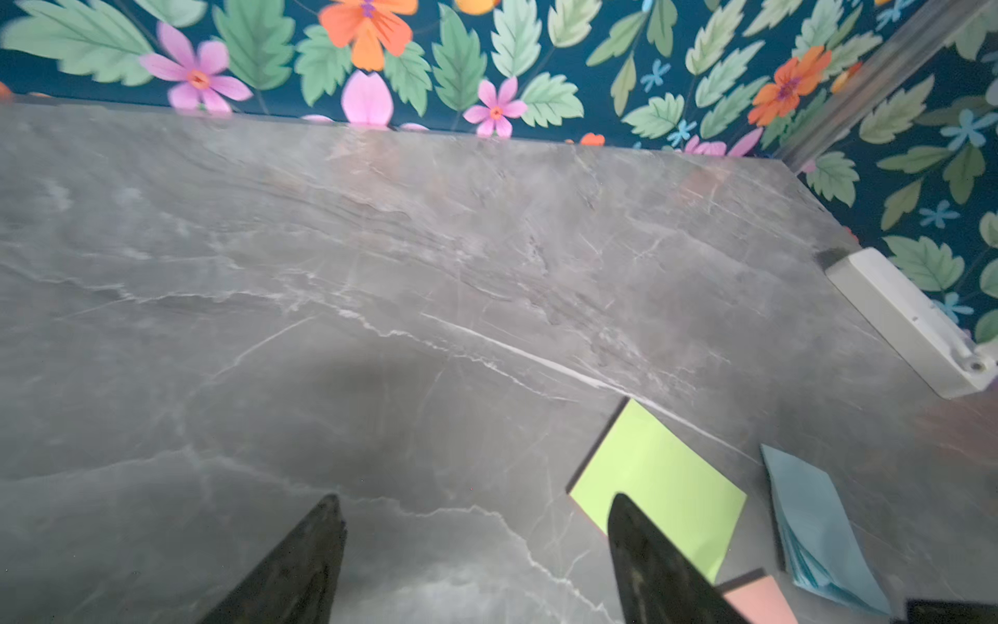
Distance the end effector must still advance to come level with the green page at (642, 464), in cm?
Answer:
8.4 cm
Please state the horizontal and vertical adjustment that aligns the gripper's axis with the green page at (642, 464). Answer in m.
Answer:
0.095 m right, 0.079 m down
